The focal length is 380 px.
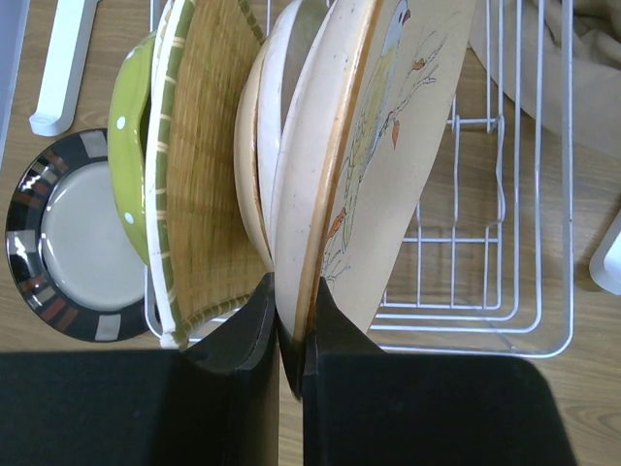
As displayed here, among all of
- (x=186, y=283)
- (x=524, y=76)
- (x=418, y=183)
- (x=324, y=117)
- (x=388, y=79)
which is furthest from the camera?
(x=524, y=76)

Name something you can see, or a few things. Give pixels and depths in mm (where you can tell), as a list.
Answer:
- white wire dish rack (529, 204)
- dark-rimmed plate (63, 234): 417 mm
- woven-look plate (209, 165): 230 mm
- lime dotted plate (127, 165): 202 mm
- peach bird-painted plate (398, 136): 198 mm
- rack we find cream plates (454, 239): 369 mm

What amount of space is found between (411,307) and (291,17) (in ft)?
0.921

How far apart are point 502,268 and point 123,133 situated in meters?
0.341

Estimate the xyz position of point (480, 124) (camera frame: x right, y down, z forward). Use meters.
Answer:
(0.165, -0.111, 0.371)

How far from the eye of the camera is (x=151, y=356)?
0.039 metres

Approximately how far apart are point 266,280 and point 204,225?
10.8 cm

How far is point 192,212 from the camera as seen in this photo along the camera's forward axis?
21.2cm

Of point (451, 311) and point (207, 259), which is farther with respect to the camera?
point (451, 311)

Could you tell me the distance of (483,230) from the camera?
36.9 centimetres

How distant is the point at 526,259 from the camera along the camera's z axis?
365 millimetres

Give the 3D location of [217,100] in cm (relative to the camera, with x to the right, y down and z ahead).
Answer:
(-5.8, -8.4, 23.2)

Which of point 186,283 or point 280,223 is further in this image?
point 186,283

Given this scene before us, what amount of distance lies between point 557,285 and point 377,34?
0.366 m

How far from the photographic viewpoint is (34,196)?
1.348 feet

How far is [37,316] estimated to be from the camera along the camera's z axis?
43.4cm

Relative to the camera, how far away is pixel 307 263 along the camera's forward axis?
92 mm

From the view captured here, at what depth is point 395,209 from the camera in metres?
0.224
